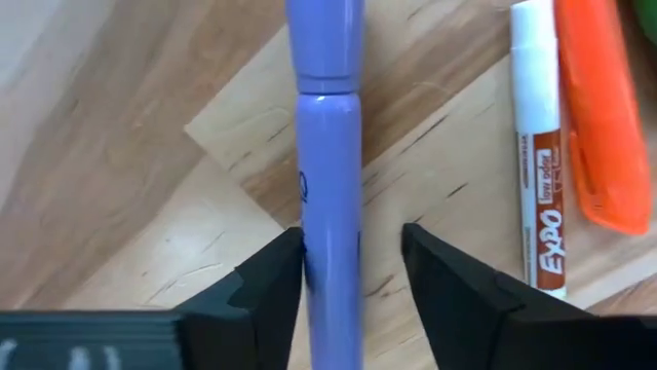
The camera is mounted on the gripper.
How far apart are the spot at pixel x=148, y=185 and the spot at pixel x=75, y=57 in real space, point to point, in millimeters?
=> around 33 mm
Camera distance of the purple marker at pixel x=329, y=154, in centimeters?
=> around 6.9 cm
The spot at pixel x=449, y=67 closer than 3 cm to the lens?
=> nope
